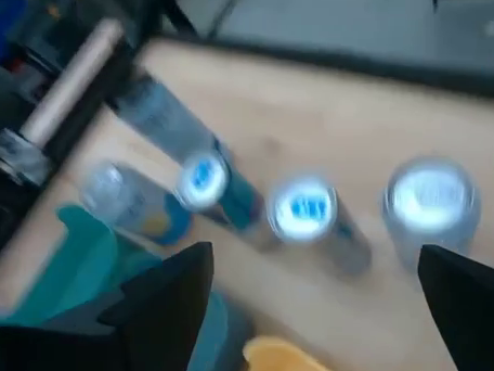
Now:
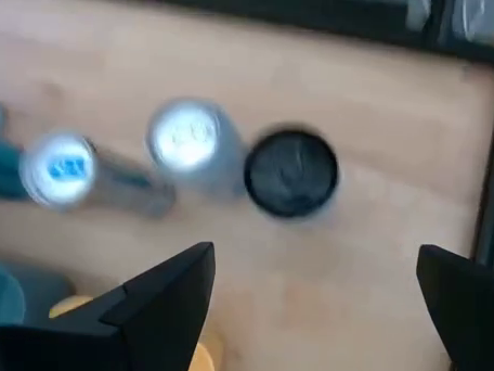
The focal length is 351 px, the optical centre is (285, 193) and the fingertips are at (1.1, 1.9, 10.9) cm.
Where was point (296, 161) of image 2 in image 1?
out of view
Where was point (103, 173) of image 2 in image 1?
[337, 218]
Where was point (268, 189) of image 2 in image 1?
out of view
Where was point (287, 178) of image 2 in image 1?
out of view
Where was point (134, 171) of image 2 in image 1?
[351, 224]
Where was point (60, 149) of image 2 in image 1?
[305, 189]
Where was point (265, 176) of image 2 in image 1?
out of view
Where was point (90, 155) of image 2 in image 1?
[332, 200]
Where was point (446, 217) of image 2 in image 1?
out of view
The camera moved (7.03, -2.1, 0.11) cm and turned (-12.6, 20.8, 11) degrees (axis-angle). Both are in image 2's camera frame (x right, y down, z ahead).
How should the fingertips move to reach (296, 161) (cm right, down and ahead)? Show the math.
Same point in image 1: out of view, so can't triangulate
Depth ≈ 19.1 cm
Right of the camera = (x − centre x) × depth / focal length = (296 − 285) × 19.1 / 351 = 0.6 cm
Down from the camera = (y − centre y) × depth / focal length = (161 − 193) × 19.1 / 351 = -1.7 cm
Offset = (right, down, depth) − fingertips = (0.6, -1.7, 19.1) − (1.1, 1.9, 10.9) = (-0.5, -3.6, 8.2) cm
Between the fingers? no
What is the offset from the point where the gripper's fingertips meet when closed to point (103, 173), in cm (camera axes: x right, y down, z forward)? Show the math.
Same point in image 1: (337, 218)
Lens distortion: small
With the camera's turn undone = (337, 218) rotated by (12.6, -20.8, -11) degrees = (204, 142)
Shift in x = 204 − 103 = 101 px
Pixels from centre = 204 − 285 = -81 px
Depth = (focal length × move right − pixels from centre × move ahead) / shift = (351 × 7.03 − (-81) × 0.11) / 101 = (2467.53 − (-8.91)) / 101 = 2476.44 / 101 = 24.5 cm
Right of the camera ≈ -12.8 cm
Down from the camera ≈ -1.5 cm
Offset = (right, down, depth) − fingertips = (-12.8, -1.5, 24.5) − (1.1, 1.9, 10.9) = (-13.9, -3.4, 13.6) cm
Between the fingers? no
